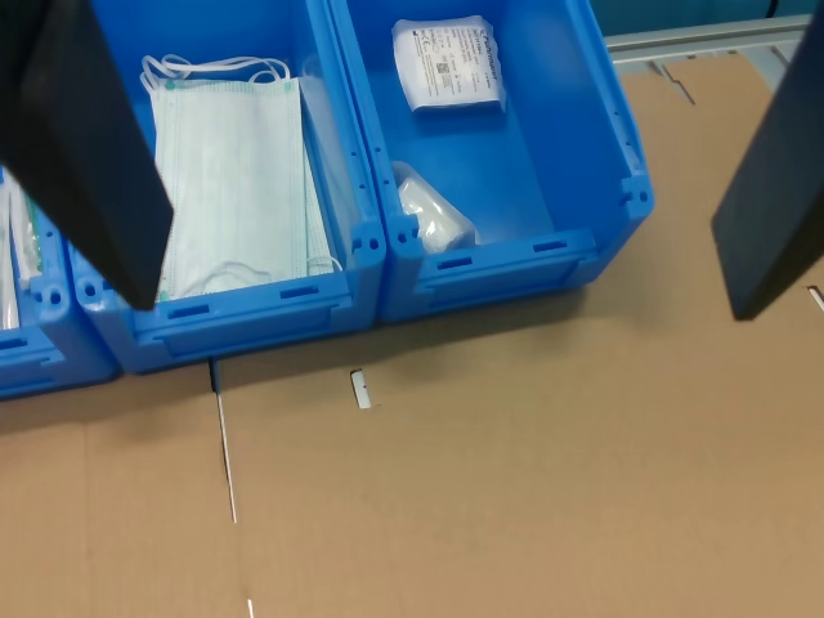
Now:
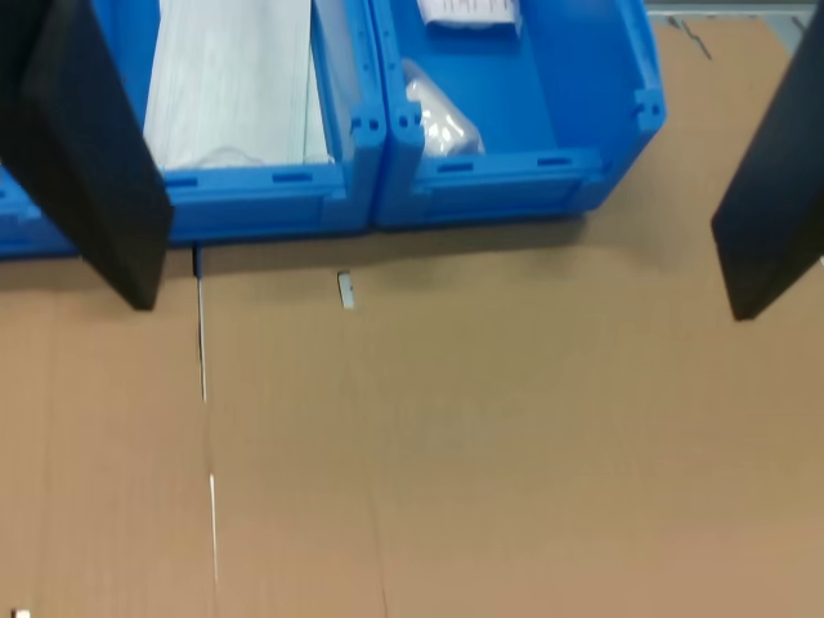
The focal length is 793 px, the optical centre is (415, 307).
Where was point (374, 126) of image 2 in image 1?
[374, 246]
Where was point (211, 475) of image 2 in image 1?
[249, 600]
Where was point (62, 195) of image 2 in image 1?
on the gripper
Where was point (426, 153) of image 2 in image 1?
[426, 250]
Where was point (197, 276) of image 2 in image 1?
[216, 390]
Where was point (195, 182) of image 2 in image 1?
[207, 308]
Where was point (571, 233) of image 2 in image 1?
[570, 306]
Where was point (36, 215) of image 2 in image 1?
[61, 359]
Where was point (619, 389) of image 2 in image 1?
[634, 464]
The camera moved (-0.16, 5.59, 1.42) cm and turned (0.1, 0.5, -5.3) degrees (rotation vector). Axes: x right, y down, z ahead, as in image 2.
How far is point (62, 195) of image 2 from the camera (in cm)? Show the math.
In image 1: it moves with the camera, so can't triangulate
Estimated depth ≈ 9.3 cm
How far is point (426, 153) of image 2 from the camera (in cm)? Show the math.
In image 1: (426, 250)
Lens distortion: small
Without the rotation = (426, 250) rotated by (-0.1, -0.5, 5.3) degrees = (424, 252)
Shift in y = 252 − 153 = 99 px
Pixels from centre = 252 − 307 = -55 px
Depth = (focal length × move down − pixels from centre × move ahead) ÷ shift = (793 × 5.59 − (-55) × 1.42) ÷ 99 = (4432.87 − (-78.1)) ÷ 99 = 4510.97 ÷ 99 = 45.6 cm
